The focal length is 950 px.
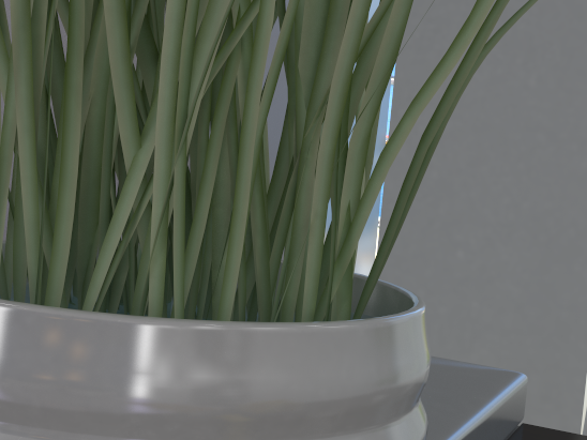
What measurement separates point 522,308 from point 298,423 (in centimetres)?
308

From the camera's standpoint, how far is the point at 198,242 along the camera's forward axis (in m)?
0.21

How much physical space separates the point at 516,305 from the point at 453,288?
220 millimetres

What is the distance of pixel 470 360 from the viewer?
3.24 metres

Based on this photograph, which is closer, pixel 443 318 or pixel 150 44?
pixel 150 44

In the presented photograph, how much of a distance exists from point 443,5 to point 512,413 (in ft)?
7.93

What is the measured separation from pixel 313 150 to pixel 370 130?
15 millimetres

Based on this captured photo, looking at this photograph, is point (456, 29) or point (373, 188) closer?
point (373, 188)

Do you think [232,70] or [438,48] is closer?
[232,70]

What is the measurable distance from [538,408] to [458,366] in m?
2.16

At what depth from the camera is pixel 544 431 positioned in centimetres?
109

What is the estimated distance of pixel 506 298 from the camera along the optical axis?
3188 millimetres

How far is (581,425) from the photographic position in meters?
3.10

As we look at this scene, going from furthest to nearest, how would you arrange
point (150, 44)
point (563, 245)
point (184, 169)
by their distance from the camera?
point (563, 245) → point (150, 44) → point (184, 169)

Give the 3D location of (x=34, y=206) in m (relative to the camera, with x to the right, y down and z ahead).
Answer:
(-0.06, 0.00, 0.22)

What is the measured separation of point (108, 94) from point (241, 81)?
30 millimetres

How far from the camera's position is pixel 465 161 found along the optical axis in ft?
10.6

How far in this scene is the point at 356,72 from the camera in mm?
255

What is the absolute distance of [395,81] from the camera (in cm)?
333

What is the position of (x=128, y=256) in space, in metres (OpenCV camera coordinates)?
(-0.04, 0.01, 0.25)

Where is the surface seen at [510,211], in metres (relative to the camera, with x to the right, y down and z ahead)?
(0.73, -0.03, 3.18)

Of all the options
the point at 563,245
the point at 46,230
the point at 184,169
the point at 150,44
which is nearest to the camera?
the point at 184,169

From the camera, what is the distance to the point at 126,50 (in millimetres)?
207
